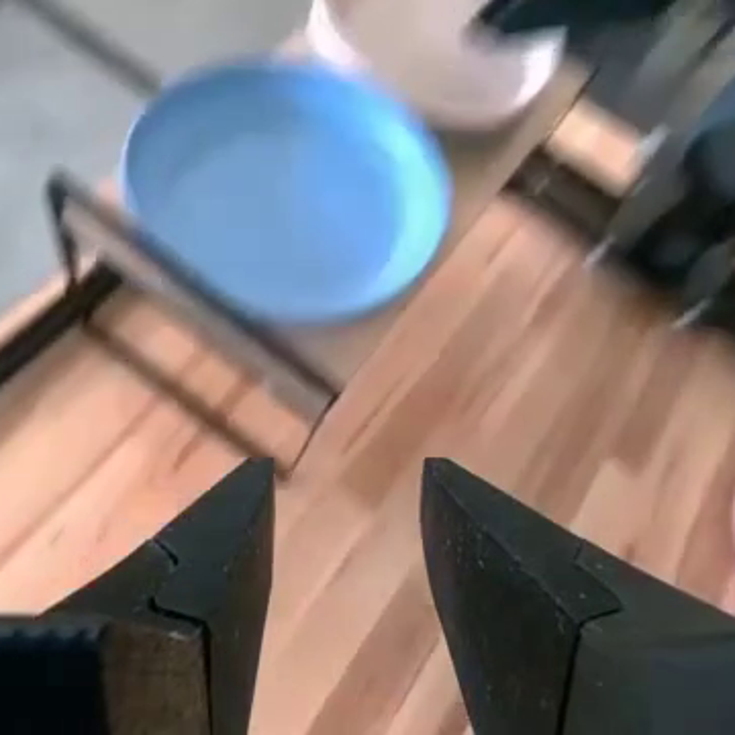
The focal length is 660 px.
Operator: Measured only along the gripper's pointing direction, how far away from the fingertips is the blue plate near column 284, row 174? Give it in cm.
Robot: About 36.2cm.
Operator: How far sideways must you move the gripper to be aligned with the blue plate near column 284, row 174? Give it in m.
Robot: 0.019m to the left.
